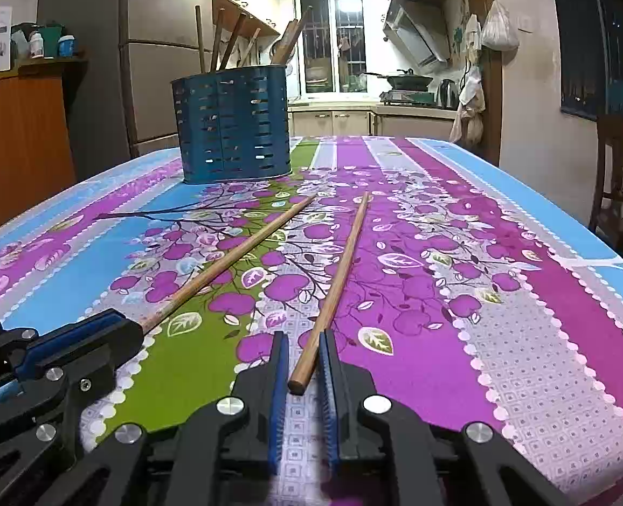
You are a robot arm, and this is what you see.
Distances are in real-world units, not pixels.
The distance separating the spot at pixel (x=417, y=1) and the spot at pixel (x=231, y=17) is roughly 147.5 cm.
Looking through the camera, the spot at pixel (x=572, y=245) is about 21.0 cm away.
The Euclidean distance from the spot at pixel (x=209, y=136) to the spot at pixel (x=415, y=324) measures 33.6 cm.
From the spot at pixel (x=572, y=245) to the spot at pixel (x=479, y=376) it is 18.5 cm.
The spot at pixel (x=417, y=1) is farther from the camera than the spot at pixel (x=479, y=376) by 164.8 cm.
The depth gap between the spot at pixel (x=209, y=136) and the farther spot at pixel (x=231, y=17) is 179.5 cm.
